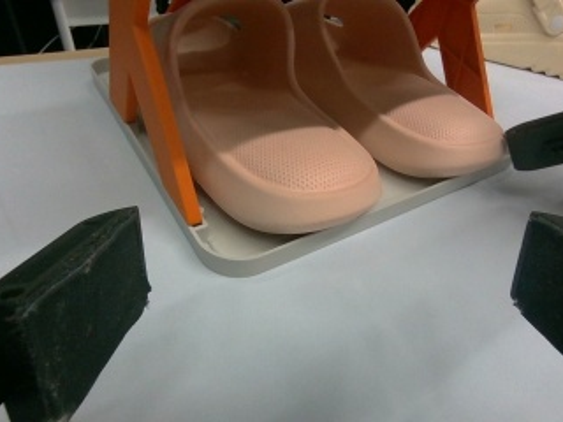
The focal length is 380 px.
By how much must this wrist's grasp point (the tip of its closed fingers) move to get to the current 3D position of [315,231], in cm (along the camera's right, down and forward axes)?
(0.3, 0.2, 6.7)

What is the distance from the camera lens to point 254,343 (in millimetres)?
150

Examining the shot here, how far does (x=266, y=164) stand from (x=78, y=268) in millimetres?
117

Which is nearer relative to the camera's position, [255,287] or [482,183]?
[255,287]

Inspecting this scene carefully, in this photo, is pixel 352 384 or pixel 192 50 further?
pixel 192 50

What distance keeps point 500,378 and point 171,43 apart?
0.733ft

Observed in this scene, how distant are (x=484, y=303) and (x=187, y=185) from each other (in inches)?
5.80

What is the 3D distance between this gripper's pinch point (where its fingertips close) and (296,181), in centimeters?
6.2

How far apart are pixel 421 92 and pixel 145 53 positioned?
0.584 feet

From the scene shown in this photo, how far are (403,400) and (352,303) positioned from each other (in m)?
0.04

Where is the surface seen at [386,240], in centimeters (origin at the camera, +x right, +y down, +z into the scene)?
(5.6, 1.5, 20.1)

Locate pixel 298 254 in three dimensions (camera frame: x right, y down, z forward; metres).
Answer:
(0.008, 0.021, 0.185)

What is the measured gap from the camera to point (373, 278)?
0.18m

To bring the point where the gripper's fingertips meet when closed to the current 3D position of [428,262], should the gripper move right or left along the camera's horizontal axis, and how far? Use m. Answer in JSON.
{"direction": "right", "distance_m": 0.061}

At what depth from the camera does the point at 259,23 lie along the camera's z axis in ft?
0.87

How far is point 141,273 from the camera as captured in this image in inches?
3.72

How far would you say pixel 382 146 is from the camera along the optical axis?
233mm

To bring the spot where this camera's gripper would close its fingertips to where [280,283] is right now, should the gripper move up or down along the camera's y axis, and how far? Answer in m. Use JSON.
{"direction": "down", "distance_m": 0.025}

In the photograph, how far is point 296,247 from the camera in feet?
0.59

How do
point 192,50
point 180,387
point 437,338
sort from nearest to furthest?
1. point 180,387
2. point 437,338
3. point 192,50

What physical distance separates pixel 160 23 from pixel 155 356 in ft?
0.60

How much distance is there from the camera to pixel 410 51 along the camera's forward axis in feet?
0.93

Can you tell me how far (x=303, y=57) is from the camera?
0.26m

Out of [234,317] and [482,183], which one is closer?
[234,317]

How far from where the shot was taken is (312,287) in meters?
0.17

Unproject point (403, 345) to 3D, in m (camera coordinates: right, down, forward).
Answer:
(0.050, 0.055, 0.154)

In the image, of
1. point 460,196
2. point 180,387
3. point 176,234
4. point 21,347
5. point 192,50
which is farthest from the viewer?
point 192,50
